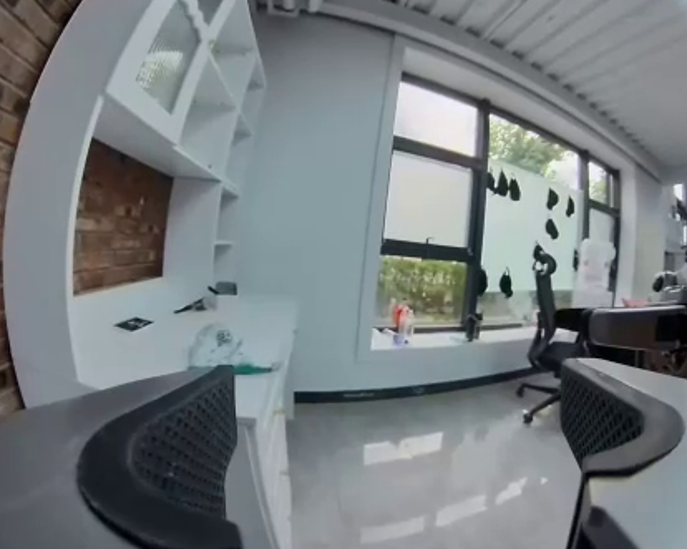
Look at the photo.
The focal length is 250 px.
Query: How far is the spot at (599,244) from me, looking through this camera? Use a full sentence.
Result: The depth of the spot at (599,244) is 157 cm.
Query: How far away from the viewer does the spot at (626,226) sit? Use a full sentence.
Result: The range from the camera to the spot at (626,226) is 208 cm.
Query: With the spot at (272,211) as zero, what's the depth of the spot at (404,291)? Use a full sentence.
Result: The offset in depth of the spot at (404,291) relative to the spot at (272,211) is 54 cm.
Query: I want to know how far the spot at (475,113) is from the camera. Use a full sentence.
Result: The camera sees the spot at (475,113) at a depth of 184 cm.
